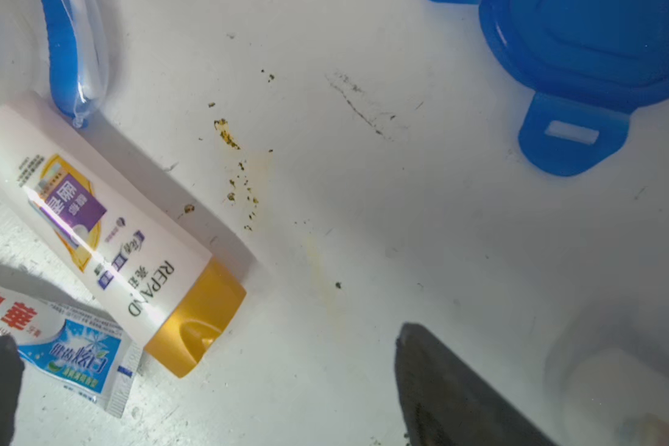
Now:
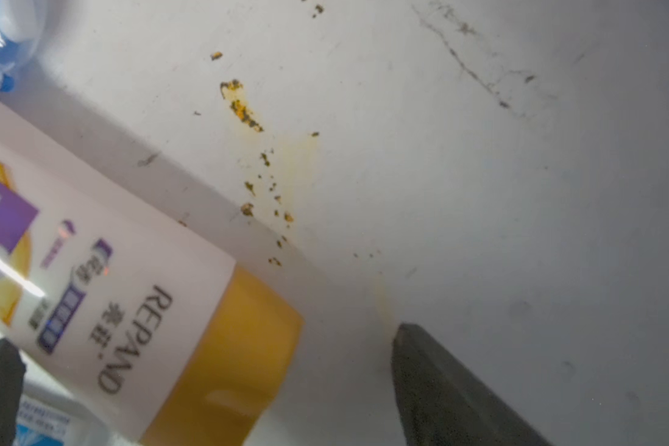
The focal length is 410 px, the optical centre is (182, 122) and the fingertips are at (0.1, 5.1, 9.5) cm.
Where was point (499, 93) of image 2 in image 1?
[375, 126]
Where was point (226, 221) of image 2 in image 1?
[218, 204]
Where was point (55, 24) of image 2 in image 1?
[112, 86]
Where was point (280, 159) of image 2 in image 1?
[250, 165]
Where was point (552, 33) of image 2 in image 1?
[404, 91]
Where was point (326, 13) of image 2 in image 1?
[276, 79]
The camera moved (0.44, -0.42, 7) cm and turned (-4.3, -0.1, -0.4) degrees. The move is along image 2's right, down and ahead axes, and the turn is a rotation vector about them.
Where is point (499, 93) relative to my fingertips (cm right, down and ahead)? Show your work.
Match in image 1: (375, 126)
Lens distortion: small
Without the rotation = (375, 126) rotated by (4.3, 0.1, 0.4) degrees = (376, 97)
Parallax in x = 376 - 499 = -123 px
Pixels from centre = 376 - 182 = 194 px
Depth = (focal length · move right - pixels from centre · move ahead) / parallax = (410 · 0.44 - 194 · 7) / (-123) = (180.4 - 1358) / (-123) = -1177.6 / (-123) = 9.6 cm
Right of the camera = (x - centre x) · depth / focal length = (499 - 182) · 9.6 / 410 = 7.4 cm
Down from the camera = (y - centre y) · depth / focal length = (93 - 122) · 9.6 / 410 = -0.7 cm
Offset = (right, down, depth) - fingertips = (7.4, -0.7, 9.6) - (0.1, 5.1, 9.5) = (7.3, -5.8, 0.1) cm
Between the fingers? no
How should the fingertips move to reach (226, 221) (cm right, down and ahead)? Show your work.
Match in image 1: (218, 204)
Lens distortion: small
Without the rotation = (218, 204) rotated by (4.3, 0.1, 0.4) degrees = (218, 173)
Parallax in y = 173 - 221 = -48 px
Pixels from centre = 173 - 122 = 51 px
Depth = (focal length · move down - pixels from centre · move ahead) / parallax = (410 · (-0.42) - 51 · 7) / (-48) = (-172.2 - 357) / (-48) = -529.2 / (-48) = 11.0 cm
Right of the camera ≈ 1.2 cm
Down from the camera ≈ 2.5 cm
Offset = (right, down, depth) - fingertips = (1.2, 2.5, 11.0) - (0.1, 5.1, 9.5) = (1.1, -2.6, 1.5) cm
Between the fingers? no
